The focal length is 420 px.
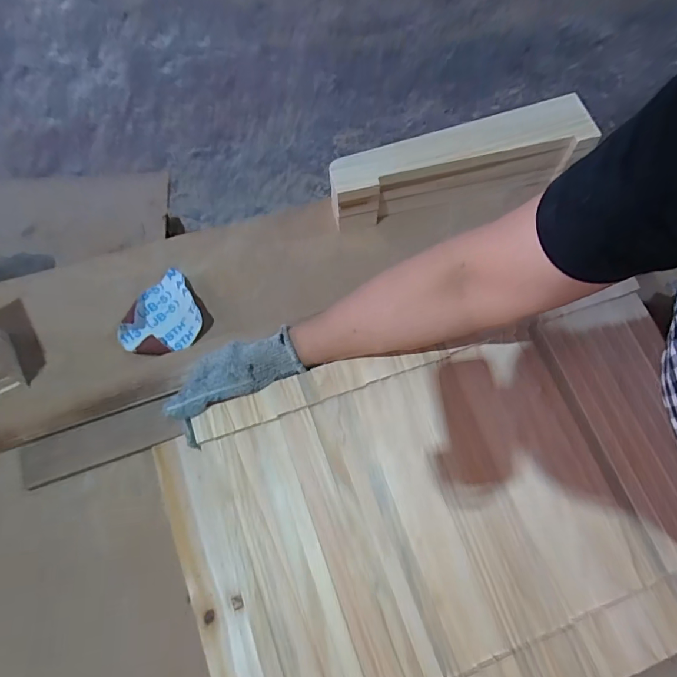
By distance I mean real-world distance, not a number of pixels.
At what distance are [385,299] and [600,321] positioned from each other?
0.242 meters

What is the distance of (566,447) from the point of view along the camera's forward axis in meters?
0.387

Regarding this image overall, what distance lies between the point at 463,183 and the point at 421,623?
0.518m

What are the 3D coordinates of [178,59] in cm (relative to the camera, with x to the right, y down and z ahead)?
(-65.2, -114.2, 196.9)

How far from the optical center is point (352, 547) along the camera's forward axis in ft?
1.203

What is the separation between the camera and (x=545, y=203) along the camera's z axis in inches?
11.13

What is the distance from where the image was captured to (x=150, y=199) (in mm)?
1064

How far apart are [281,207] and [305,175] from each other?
0.147 meters

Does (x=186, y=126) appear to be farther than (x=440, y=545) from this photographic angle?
Yes

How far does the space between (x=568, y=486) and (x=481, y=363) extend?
0.474 feet

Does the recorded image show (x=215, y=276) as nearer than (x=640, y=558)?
No

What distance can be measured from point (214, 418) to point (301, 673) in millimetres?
236

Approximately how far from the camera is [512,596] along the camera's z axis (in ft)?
1.134

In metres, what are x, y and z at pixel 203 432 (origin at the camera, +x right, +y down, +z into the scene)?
(-0.125, 0.090, 0.404)

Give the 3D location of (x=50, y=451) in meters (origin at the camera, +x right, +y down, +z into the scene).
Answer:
(-0.302, 0.122, 0.470)

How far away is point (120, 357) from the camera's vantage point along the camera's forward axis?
522 mm

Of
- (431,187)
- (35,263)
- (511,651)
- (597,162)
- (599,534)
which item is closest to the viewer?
(597,162)

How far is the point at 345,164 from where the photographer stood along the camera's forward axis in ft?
1.746

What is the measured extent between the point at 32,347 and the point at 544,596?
619mm

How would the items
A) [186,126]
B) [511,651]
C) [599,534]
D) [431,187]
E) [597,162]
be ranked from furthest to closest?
[186,126], [431,187], [599,534], [511,651], [597,162]

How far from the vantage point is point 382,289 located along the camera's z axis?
15.06 inches

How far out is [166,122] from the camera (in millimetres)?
1737

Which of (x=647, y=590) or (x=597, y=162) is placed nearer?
(x=597, y=162)
